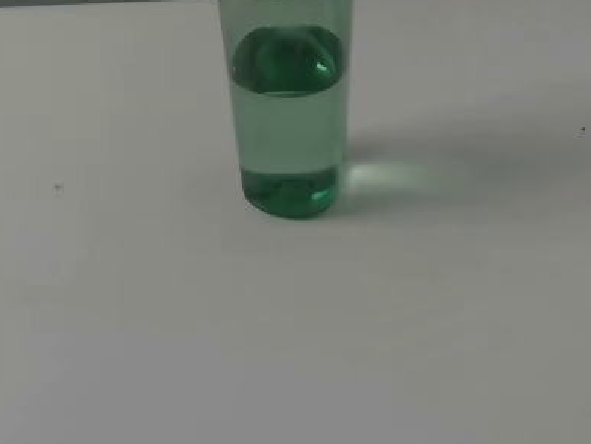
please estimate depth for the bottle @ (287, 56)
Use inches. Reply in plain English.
Depth: 17.5 inches.

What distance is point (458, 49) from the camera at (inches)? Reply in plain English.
It's 25.4 inches away.

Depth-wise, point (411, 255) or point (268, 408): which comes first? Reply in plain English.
Point (268, 408).

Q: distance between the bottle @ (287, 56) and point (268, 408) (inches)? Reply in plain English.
They're about 6.6 inches apart.

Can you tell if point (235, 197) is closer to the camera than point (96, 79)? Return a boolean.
true

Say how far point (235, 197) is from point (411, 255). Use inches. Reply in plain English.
My estimate is 4.3 inches.

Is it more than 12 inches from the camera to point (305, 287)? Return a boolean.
true

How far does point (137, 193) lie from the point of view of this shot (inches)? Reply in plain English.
About 21.4 inches from the camera.

